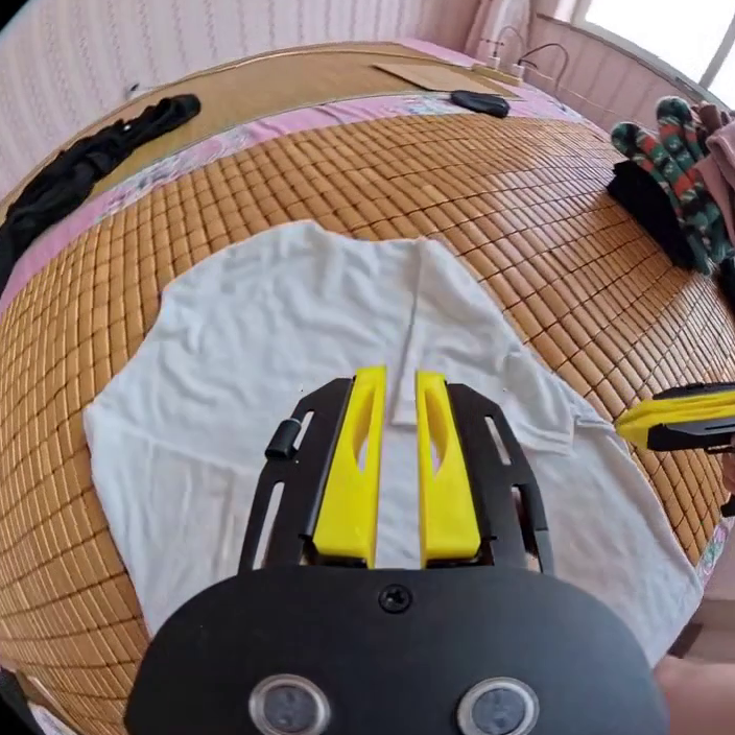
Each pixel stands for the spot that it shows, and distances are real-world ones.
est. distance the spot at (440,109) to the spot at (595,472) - 0.772 metres.
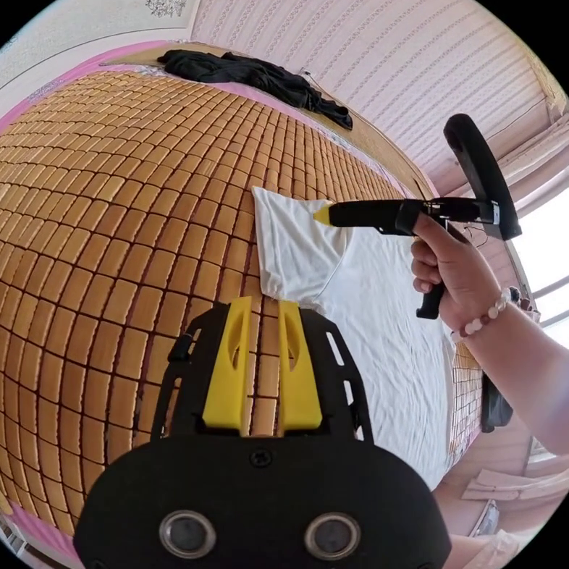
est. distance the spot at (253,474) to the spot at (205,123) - 0.481 metres.
